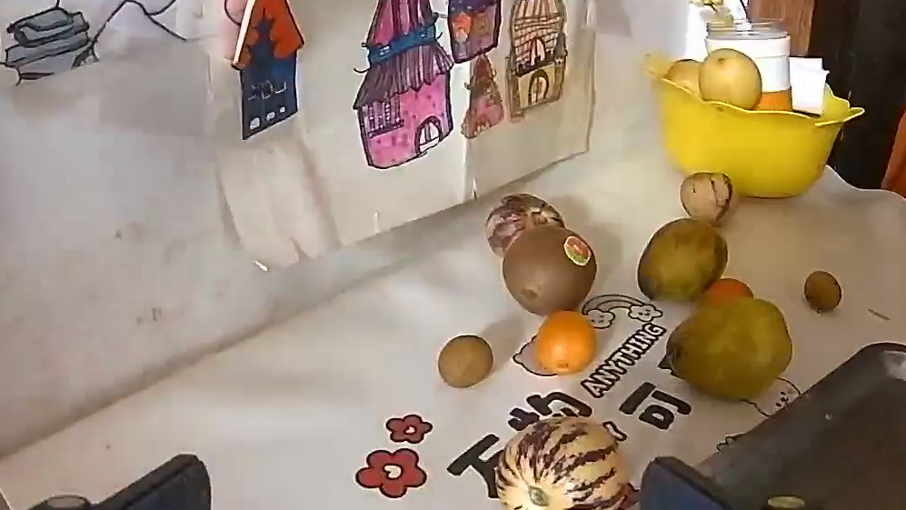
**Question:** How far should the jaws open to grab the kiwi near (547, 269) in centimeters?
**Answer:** 5.6 centimeters

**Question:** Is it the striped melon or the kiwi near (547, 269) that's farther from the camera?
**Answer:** It would be the kiwi.

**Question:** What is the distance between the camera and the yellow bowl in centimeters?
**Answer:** Depth: 52.8 centimeters.

